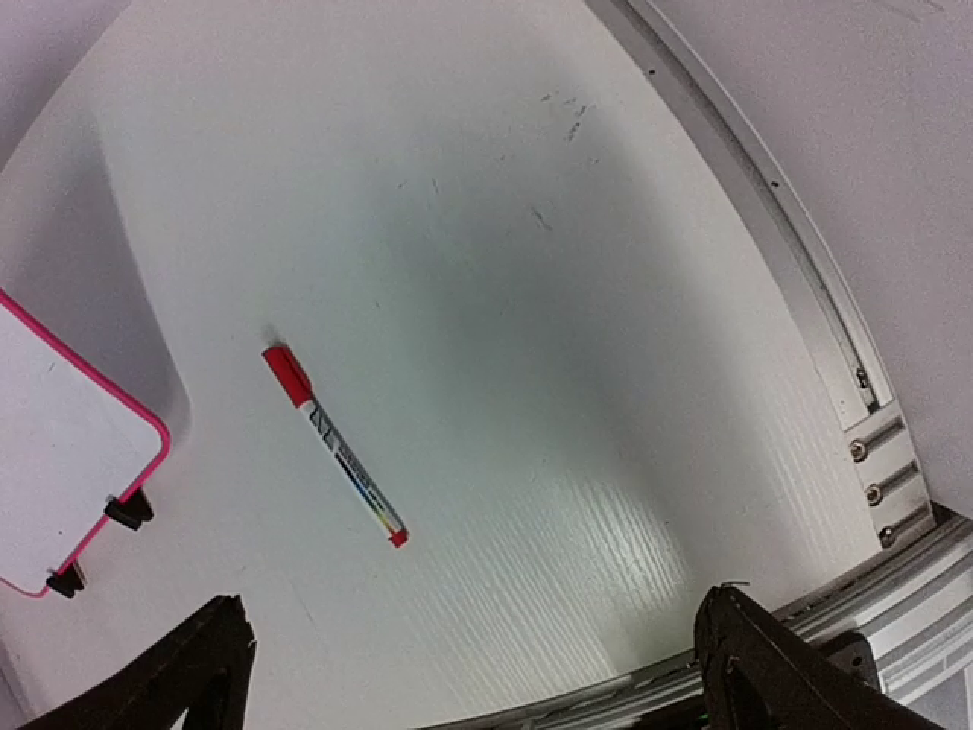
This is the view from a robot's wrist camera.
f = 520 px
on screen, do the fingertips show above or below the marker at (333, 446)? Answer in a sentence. In the camera image, the fingertips are below the marker at (333, 446).
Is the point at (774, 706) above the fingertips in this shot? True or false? False.
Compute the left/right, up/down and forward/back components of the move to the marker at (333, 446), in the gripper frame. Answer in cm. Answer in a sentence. In the end effector's own frame, reaching the marker at (333, 446) takes a move of 8.1 cm left, 8.6 cm down and 18.6 cm forward.
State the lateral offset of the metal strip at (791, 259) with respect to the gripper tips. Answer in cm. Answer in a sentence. Relative to the jaws, the side-to-side position of the metal strip at (791, 259) is 16.3 cm right.
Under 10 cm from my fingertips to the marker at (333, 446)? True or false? False
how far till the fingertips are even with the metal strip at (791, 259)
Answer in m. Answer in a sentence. In the gripper's forward direction, the gap from the tips to the metal strip at (791, 259) measures 0.168 m.
